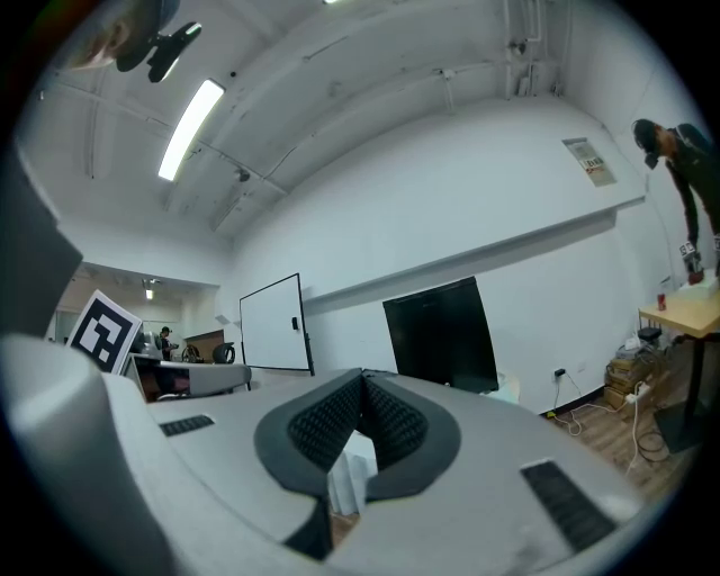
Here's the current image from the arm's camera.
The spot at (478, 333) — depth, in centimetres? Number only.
55.0
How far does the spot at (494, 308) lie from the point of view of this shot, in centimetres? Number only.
100.7
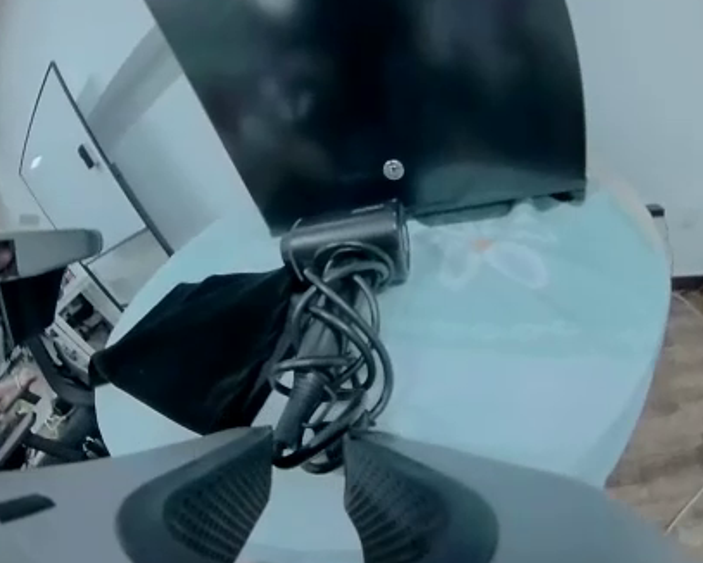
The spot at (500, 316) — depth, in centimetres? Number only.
17.8
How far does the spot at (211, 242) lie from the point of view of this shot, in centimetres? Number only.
59.4
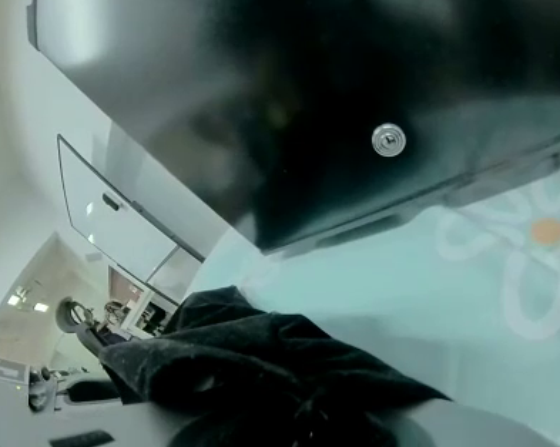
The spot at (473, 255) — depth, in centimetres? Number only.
10.1
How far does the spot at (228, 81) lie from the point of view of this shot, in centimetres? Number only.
14.2
